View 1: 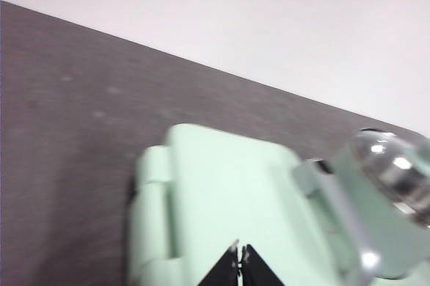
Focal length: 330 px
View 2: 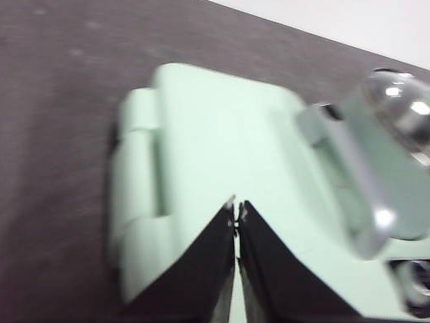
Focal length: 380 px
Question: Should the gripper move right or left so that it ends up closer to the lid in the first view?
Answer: right

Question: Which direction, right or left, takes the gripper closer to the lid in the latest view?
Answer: right

